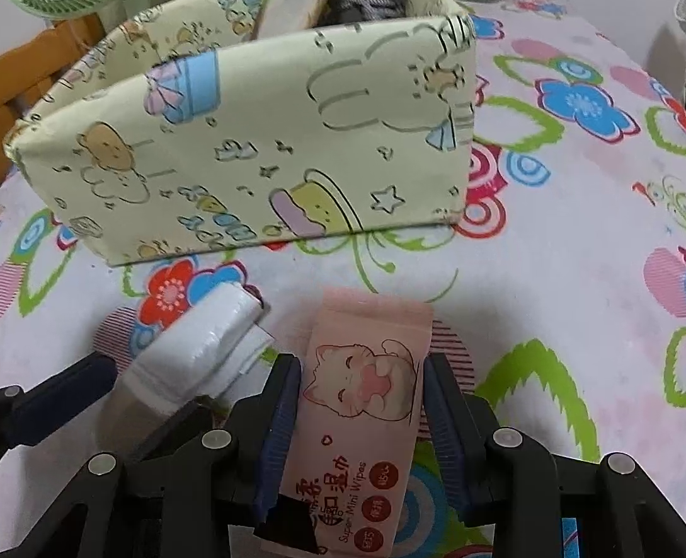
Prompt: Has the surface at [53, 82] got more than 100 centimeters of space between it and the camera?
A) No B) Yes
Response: A

